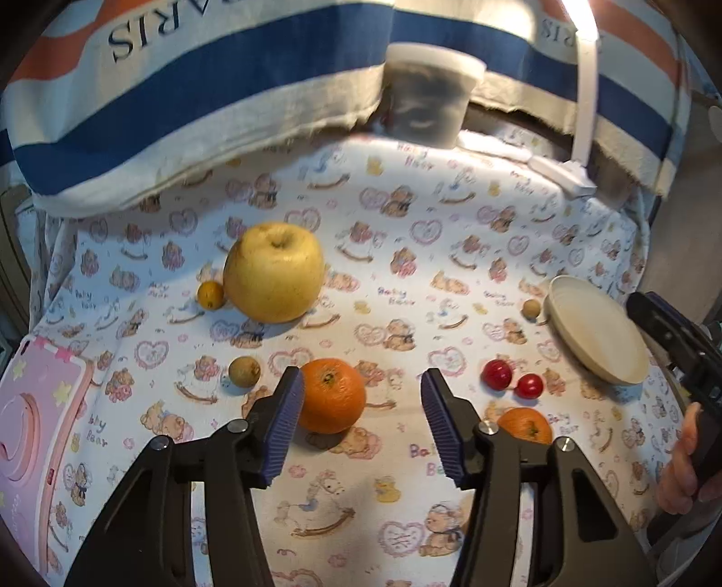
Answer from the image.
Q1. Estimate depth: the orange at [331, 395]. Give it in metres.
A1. 0.16

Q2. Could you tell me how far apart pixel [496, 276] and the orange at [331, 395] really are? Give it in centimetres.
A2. 28

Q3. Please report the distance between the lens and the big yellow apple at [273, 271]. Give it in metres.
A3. 0.20

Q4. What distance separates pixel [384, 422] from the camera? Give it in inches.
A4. 7

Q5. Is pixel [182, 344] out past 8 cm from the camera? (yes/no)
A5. yes

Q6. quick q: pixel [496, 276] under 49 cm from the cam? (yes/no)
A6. yes

